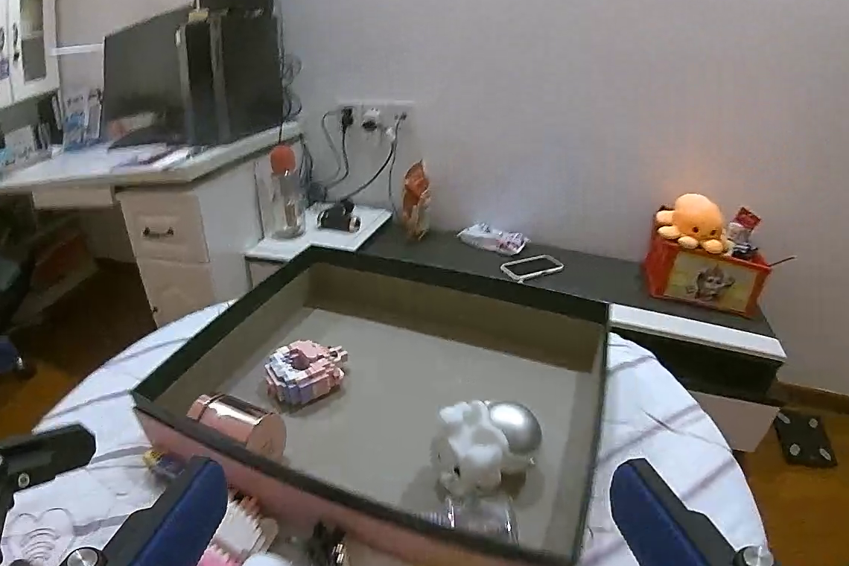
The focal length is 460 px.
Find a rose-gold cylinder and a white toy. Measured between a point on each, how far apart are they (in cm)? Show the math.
Rose-gold cylinder: pixel (257, 428), depth: about 25.5 cm
White toy: pixel (471, 455), depth: about 23.5 cm
Difference across the image: about 12.3 cm
Depth difference = 25.5 - 23.5 = 2.0 cm
Distance = sqrt(difference across the image^2 + depth difference^2) = sqrt(12.3^2 + 2.0^2) = 12.5 cm
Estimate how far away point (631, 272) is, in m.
1.208
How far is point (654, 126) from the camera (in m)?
1.048
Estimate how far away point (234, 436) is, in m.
0.247
